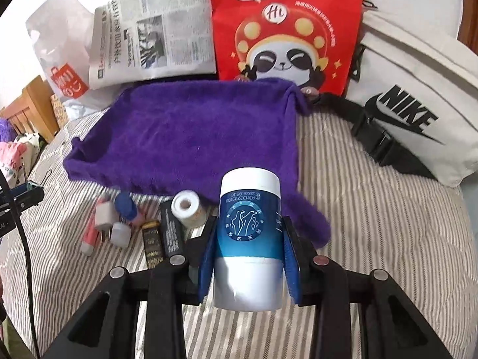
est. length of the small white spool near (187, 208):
0.039 m
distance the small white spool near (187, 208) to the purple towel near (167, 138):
0.140 m
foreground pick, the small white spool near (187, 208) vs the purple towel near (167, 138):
the small white spool
